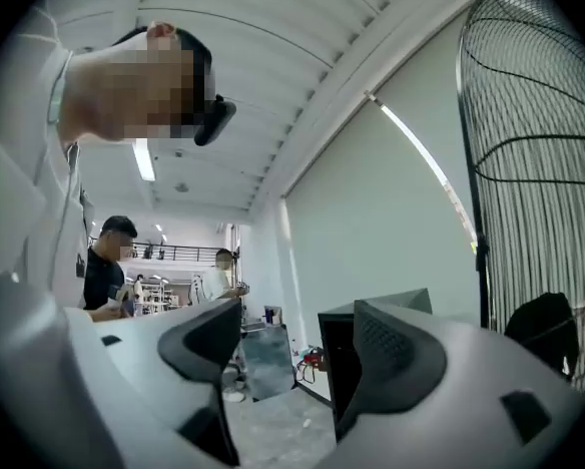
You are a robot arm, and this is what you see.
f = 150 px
Prompt: Which one is farther, camera-wise: the surface at column 216, row 157 or the surface at column 399, row 196?
Response: The surface at column 216, row 157

Prompt: Say whether the surface at column 260, row 280 is located less than 610 cm from the camera that shot this. (Y/N)
Response: Y

Prompt: Estimate the real-world distance between the surface at column 304, row 231 and the surface at column 376, row 218. Measure in centimeters.
Response: 96 cm

Prompt: between the surface at column 376, row 218 and the surface at column 304, row 231 which is further from camera
Response: The surface at column 304, row 231

Prompt: Give me the direct distance from the surface at column 216, row 157 to the surface at column 313, row 363. Measure in centimeters.
Response: 270 cm

Prompt: What's the z-distance of the surface at column 311, row 263 from the camera, in centimeters?
Response: 172 cm

Prompt: Tell me the distance from the viewpoint to the surface at column 313, row 363. Measure in centimeters.
Response: 122 cm

